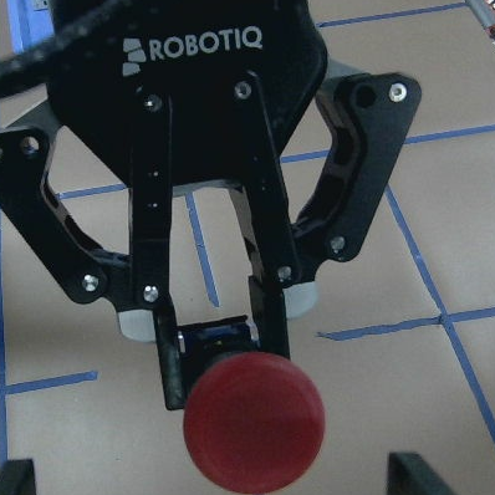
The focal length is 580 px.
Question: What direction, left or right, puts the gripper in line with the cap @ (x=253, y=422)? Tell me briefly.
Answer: Easy: right.

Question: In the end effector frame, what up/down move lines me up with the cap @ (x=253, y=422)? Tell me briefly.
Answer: 1.2 cm up in the tool frame.

